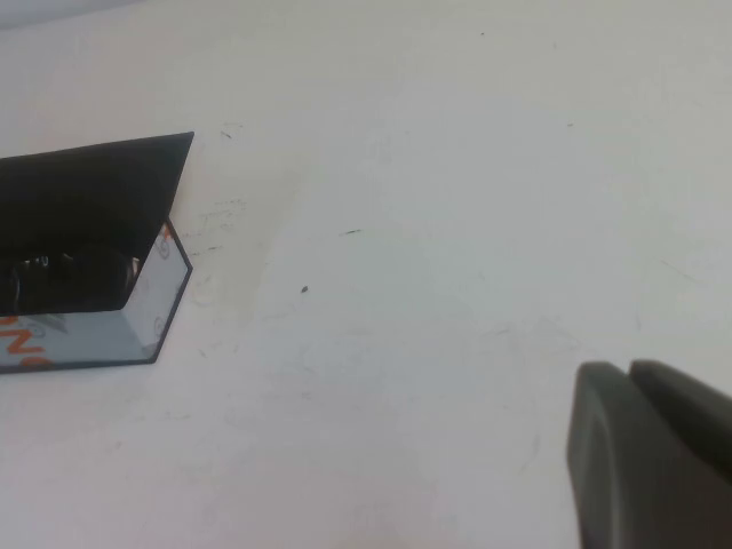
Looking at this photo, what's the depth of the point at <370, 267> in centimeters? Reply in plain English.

Its depth is about 35.8 cm.

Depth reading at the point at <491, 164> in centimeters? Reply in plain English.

That's 40.4 cm.

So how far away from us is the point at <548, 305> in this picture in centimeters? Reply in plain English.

Roughly 31.1 cm.

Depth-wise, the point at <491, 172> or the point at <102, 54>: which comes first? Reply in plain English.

The point at <491, 172> is closer to the camera.

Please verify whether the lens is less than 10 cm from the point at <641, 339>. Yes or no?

No

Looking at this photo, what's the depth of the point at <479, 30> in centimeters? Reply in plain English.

About 54.0 cm.

